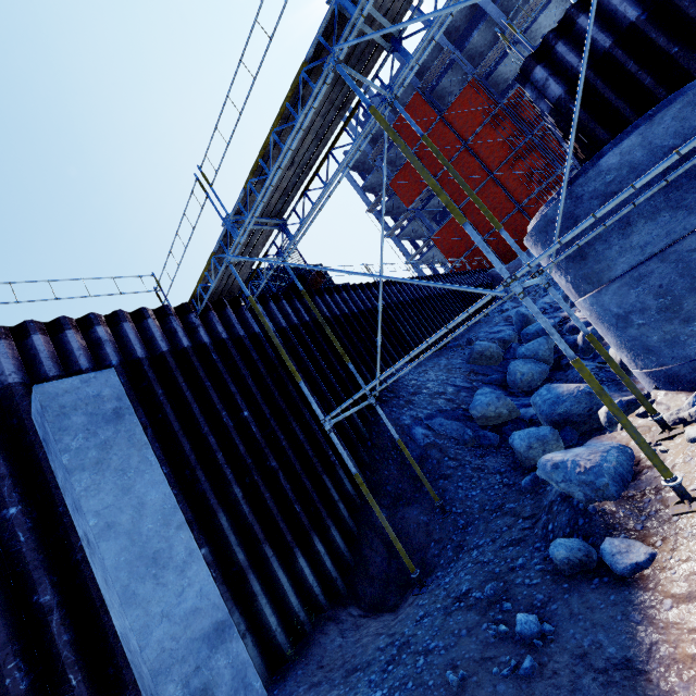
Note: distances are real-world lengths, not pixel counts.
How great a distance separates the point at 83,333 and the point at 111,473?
18.1ft

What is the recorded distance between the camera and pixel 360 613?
6.55 m

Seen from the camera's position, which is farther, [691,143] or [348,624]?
[348,624]

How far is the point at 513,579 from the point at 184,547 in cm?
401

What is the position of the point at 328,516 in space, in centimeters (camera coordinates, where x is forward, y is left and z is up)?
(796, 44, -384)

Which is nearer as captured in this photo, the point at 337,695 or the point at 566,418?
the point at 337,695

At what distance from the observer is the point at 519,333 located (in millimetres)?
14523

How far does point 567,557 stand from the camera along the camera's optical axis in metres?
3.83

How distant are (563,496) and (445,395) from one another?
598 centimetres

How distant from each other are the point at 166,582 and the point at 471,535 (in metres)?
5.13

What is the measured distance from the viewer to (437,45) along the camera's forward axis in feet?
119

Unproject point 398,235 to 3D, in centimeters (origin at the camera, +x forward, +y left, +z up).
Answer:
(4166, -605, 1347)

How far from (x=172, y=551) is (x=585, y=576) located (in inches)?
162

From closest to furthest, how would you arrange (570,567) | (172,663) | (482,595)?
(172,663), (570,567), (482,595)

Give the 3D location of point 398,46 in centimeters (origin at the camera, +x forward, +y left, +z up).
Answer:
(561, -82, 487)

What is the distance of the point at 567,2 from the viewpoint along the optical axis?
29750 millimetres

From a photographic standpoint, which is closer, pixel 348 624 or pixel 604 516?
pixel 604 516

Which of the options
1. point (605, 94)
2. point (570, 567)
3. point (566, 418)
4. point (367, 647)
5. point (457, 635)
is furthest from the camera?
point (605, 94)

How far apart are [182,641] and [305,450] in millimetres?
5880

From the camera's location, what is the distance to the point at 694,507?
10.8 feet

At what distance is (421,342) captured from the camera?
583 inches

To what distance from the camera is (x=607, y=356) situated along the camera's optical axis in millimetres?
4770

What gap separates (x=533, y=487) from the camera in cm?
605
